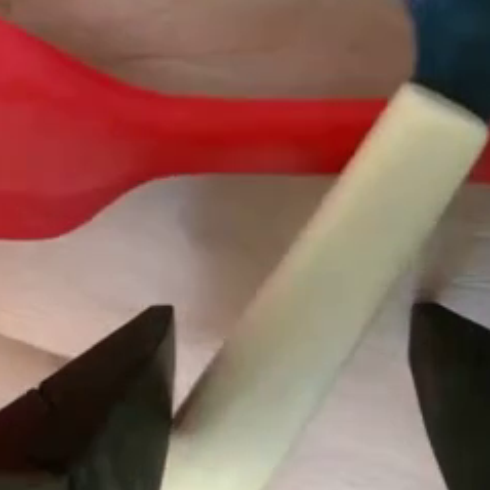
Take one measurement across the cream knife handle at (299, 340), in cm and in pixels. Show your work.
Actual size ≈ 1.3 cm
Edge pixels: (249, 308), (338, 366)
Apparent size = √((338 − 249)² + (366 − 308)²) = 106 px
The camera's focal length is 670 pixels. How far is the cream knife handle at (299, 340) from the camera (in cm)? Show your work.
Distance = focal length × actual size / apparent size = 670 × 1.3 / 106 = 8.2 cm
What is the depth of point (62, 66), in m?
0.081
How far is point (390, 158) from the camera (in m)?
0.073
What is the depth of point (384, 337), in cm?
11.9
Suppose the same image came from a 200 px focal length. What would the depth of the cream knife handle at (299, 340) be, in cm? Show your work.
Distance = focal length × actual size / apparent size = 200 × 1.3 / 106 = 2.5 cm
